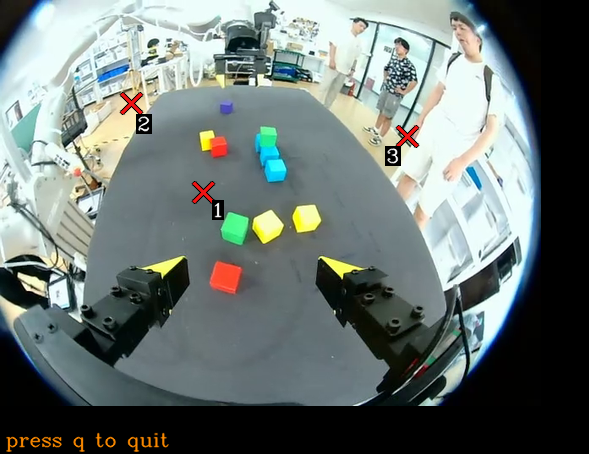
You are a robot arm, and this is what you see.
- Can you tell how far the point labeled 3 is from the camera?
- 94.1 in.
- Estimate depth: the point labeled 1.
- 11.7 in.
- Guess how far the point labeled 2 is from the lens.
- 87.4 in.
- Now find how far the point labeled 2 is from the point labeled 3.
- 201.4 in.
